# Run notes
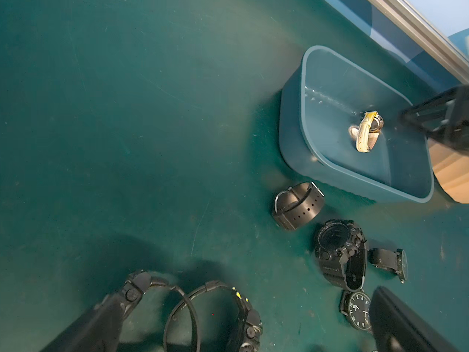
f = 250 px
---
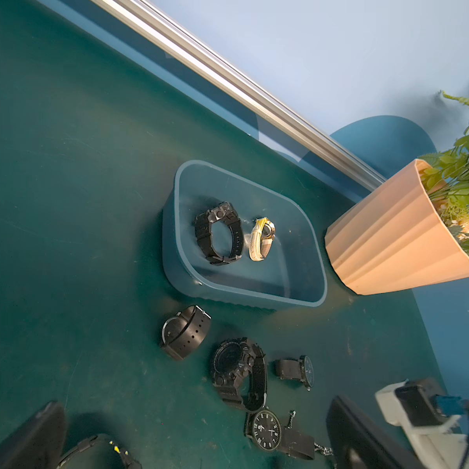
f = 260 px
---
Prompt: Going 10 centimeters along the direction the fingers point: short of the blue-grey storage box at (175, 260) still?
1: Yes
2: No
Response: 1

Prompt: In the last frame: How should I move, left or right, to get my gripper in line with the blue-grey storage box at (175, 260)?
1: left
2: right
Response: 1

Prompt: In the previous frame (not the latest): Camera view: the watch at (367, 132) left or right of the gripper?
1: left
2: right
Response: 2

